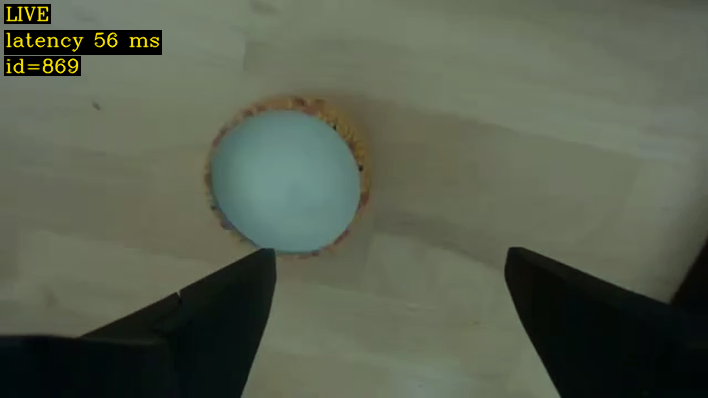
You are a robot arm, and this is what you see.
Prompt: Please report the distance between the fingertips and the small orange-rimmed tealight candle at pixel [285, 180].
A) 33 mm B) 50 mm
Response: B

